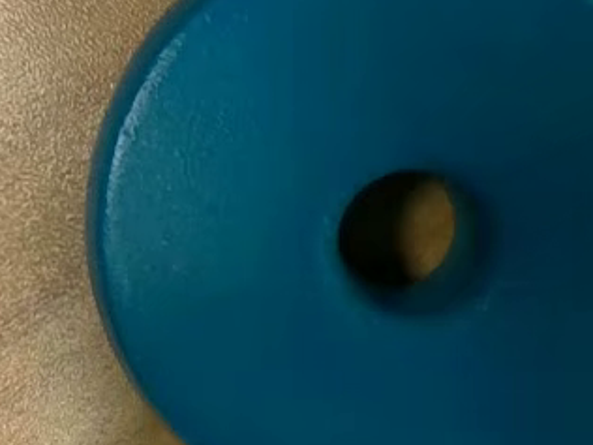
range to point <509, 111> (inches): 2.8
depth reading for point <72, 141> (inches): 3.6
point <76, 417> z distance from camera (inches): 3.8
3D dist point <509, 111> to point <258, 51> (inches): 1.0
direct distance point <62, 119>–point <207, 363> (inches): 1.4
